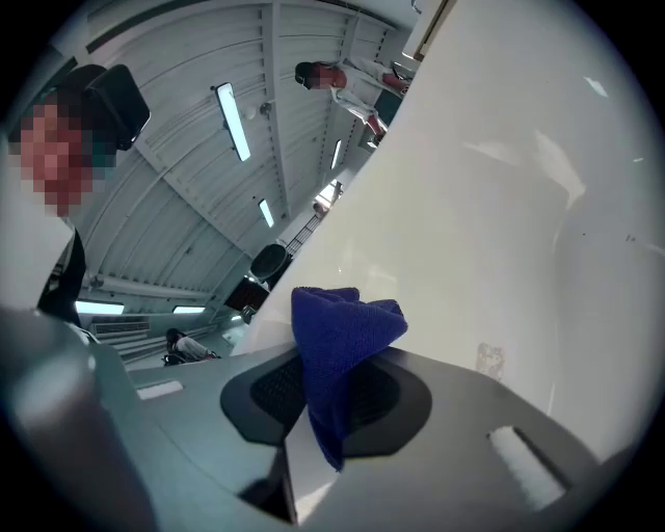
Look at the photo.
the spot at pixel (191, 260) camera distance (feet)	8
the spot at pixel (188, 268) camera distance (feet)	9
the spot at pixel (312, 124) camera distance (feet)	10
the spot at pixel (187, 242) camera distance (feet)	7
